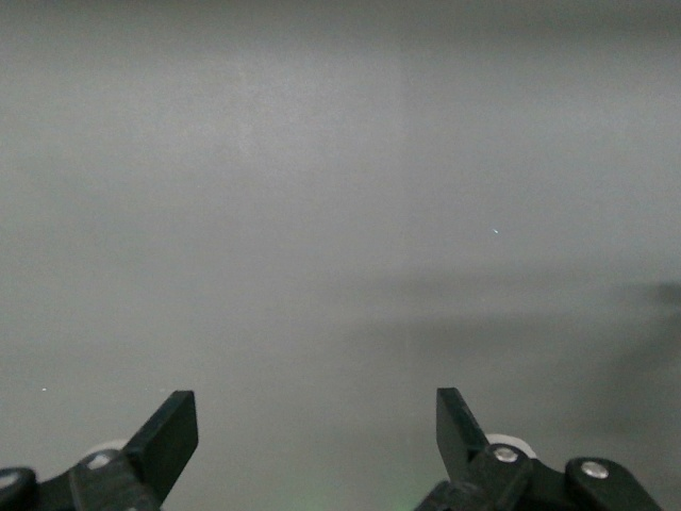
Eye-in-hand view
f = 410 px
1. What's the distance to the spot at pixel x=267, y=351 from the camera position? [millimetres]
618 mm
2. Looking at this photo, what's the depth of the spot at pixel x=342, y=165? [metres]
0.562 m
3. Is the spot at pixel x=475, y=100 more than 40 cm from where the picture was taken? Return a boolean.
true
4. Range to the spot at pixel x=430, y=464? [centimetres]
64.5 cm
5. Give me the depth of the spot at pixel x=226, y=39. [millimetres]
536 mm
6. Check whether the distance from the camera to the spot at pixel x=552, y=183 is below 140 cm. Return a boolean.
true
